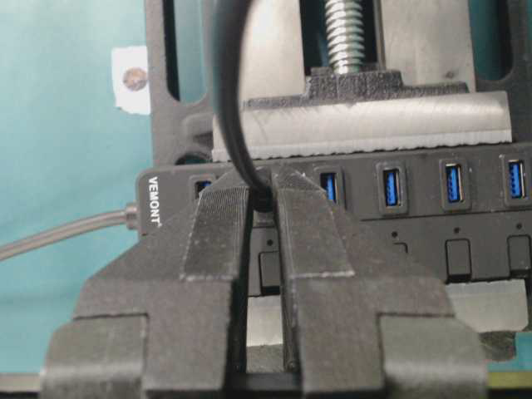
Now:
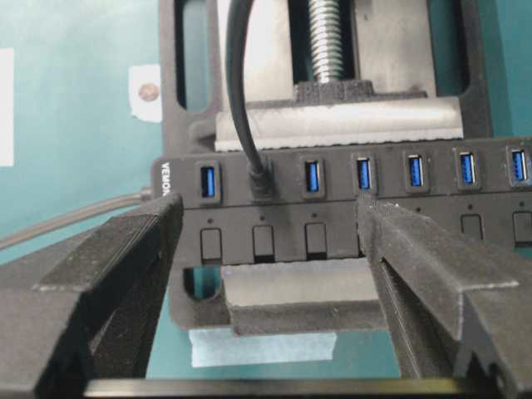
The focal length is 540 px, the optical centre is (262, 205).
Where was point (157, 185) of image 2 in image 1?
[144, 204]
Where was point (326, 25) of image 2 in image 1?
[344, 2]
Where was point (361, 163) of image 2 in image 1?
[388, 174]
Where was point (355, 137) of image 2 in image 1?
[381, 142]
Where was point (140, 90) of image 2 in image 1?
[125, 76]
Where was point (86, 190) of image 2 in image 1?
[67, 195]
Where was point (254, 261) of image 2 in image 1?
[261, 293]
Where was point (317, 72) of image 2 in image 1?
[334, 60]
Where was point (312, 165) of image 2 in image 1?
[328, 177]
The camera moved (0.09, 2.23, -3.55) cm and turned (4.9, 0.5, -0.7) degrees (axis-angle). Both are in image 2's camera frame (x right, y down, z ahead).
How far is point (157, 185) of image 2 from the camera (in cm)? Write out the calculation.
In image 1: (144, 204)
Lens distortion: small
Without the rotation = (144, 204) rotated by (-4.9, -0.5, 0.7) degrees = (138, 249)
Parallax in y = 249 − 185 = 64 px
Pixels from centre = 249 − 205 = 44 px
Depth = (focal length × move down − pixels from centre × move ahead) ÷ parallax = (540 × 2.23 − 44 × (-3.55)) ÷ 64 = (1204.2 − (-156.2)) ÷ 64 = 1360.4 ÷ 64 = 21.3 cm
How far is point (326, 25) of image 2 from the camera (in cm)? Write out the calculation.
In image 1: (344, 2)
Lens distortion: small
Without the rotation = (344, 2) rotated by (-4.9, -0.5, 0.7) degrees = (339, 54)
Parallax in y = 54 − 25 = 29 px
Pixels from centre = 54 − 205 = -151 px
Depth = (focal length × move down − pixels from centre × move ahead) ÷ parallax = (540 × 2.23 − (-151) × (-3.55)) ÷ 29 = (1204.2 − 536.05) ÷ 29 = 668.15 ÷ 29 = 23.0 cm
